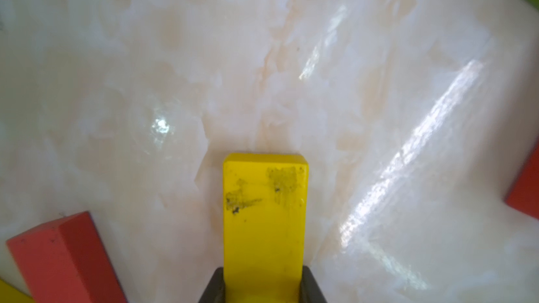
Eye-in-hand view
Operator: Are my finger tips less than 5.1 cm off from the red block near (x=58, y=253)? Reply YES or NO.
Robot: NO
Operator: Aligning with the slanted yellow block near (x=266, y=180). Lateral correction? Vertical correction?
Robot: 0.1 cm to the right / 4.7 cm up
